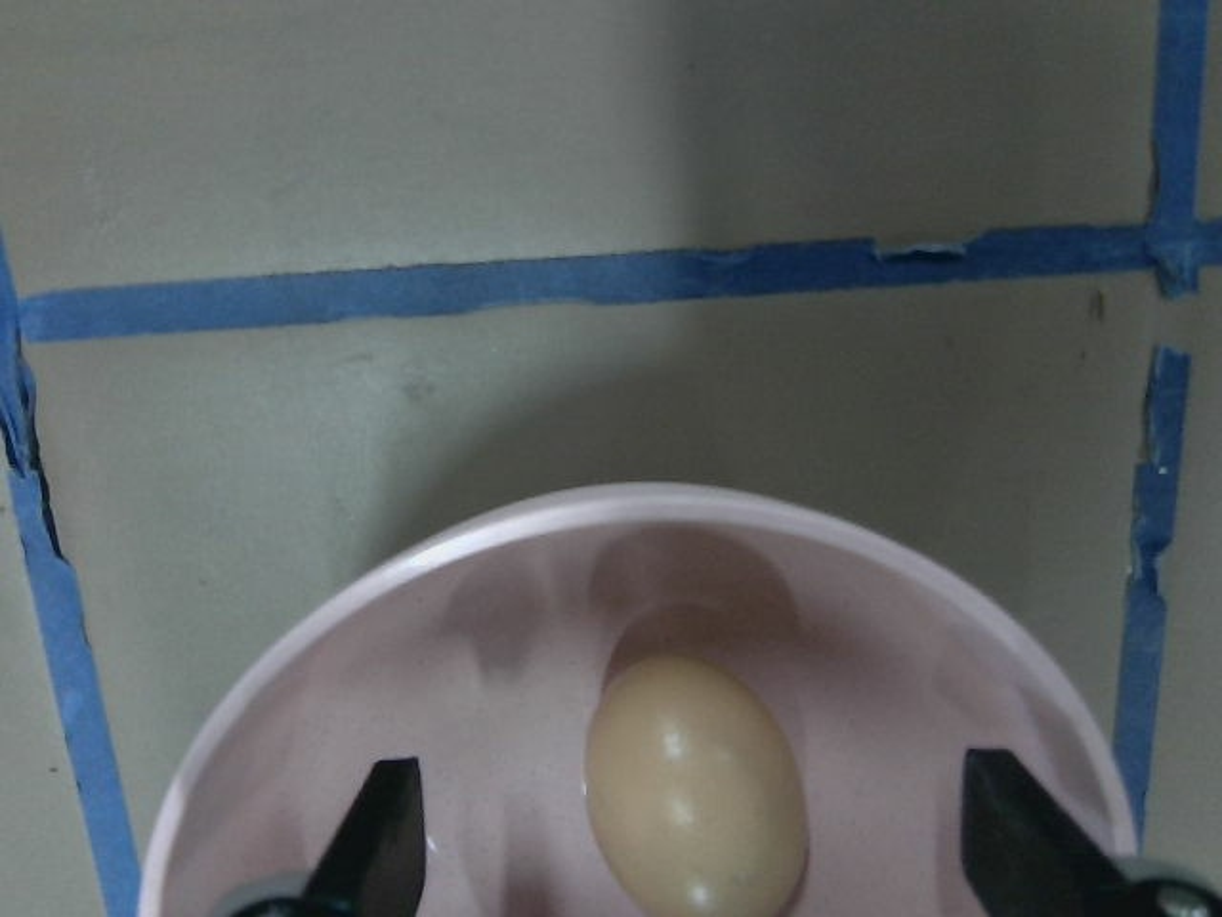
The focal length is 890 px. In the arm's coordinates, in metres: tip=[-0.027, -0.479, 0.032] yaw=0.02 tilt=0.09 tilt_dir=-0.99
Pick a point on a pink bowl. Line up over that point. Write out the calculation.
Pink bowl: at (478, 652)
Where the gripper would land: (680, 759)
Offset right in the image ≈ -0.039 m
Offset up in the image ≈ 0.015 m
Image right, in the arm's axes = (cos(yaw), sin(yaw)) = (cos(0.02), sin(0.02)) = (1.000, 0.020)
Image up, in the arm's axes = (-sin(yaw), cos(yaw)) = (-0.020, 1.000)
Move = offset right × image right + offset up × image up = -0.039 × (1.000, 0.020) + 0.015 × (-0.020, 1.000) = (-0.039, 0.014) m
New position = tip + move = (-0.027, -0.479) + (-0.039, 0.014) = (-0.066, -0.465) m
Distance to move = √((-0.039)² + 0.014²) = 0.041 m
Already lined up (within 0.02 m)? 0.041 ≥ 0.02, so no
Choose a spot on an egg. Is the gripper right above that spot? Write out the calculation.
Egg: at (692, 786)
Where the gripper would land: (680, 759)
Offset right in the image ≈ 0.003 m
Offset up in the image ≈ -0.005 m
Image right, in the arm's axes = (cos(yaw), sin(yaw)) = (cos(0.02), sin(0.02)) = (1.000, 0.020)
Image up, in the arm's axes = (-sin(yaw), cos(yaw)) = (-0.020, 1.000)
Move = offset right × image right + offset up × image up = 0.003 × (1.000, 0.020) + (-0.005) × (-0.020, 1.000) = (0.003, -0.005) m
New position = tip + move = (-0.027, -0.479) + (0.003, -0.005) = (-0.024, -0.484) m
Distance to move = √(0.003² + (-0.005)²) = 0.006 m
Lined up (within 0.02 m)? 0.006 < 0.02, so yes
